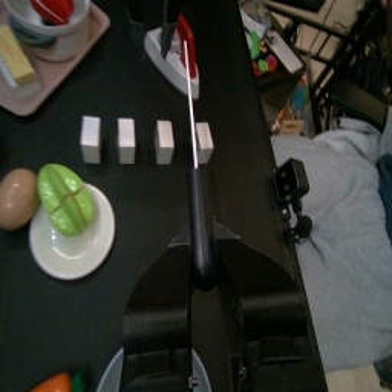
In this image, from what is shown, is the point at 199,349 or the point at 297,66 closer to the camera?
the point at 199,349

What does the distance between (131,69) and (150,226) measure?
22.0cm

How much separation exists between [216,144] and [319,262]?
257mm

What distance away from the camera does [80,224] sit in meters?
0.289

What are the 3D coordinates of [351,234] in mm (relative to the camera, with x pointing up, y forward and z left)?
(-54, 464, -302)

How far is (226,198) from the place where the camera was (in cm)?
38.8

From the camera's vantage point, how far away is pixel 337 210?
1.561 feet

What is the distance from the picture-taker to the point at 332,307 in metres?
0.437

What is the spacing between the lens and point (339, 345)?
0.440m

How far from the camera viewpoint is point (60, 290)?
0.290 metres

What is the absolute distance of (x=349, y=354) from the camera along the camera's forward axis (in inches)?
17.46

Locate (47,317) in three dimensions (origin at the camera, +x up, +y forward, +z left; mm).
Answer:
(-105, 278, 174)

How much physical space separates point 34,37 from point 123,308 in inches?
12.30

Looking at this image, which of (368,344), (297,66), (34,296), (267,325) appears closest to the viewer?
(267,325)

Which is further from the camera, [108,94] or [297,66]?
[297,66]

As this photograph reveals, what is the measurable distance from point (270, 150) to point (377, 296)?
11.47 inches

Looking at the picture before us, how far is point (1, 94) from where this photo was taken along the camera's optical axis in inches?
13.44

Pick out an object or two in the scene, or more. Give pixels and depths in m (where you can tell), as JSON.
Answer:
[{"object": "table", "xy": [230, 92], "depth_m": 0.464}, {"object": "cleaver", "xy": [197, 230]}]
